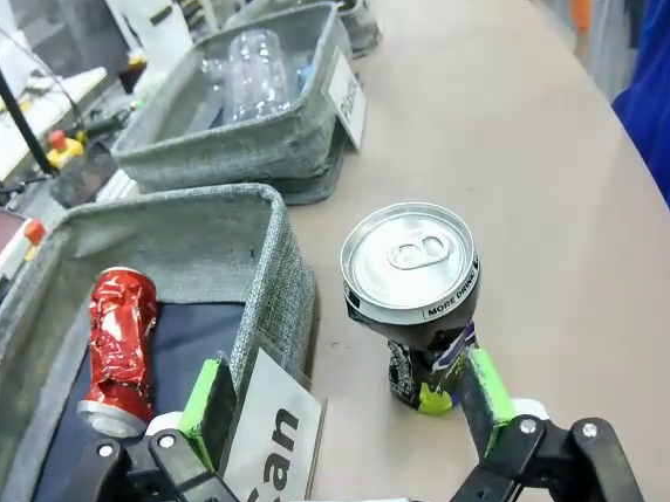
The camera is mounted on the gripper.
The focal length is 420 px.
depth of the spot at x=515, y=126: 17.2 inches
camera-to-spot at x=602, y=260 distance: 11.7 inches
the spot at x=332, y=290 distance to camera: 12.8 inches
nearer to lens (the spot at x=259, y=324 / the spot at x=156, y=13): The spot at x=259, y=324
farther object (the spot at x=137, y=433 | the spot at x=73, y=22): The spot at x=73, y=22
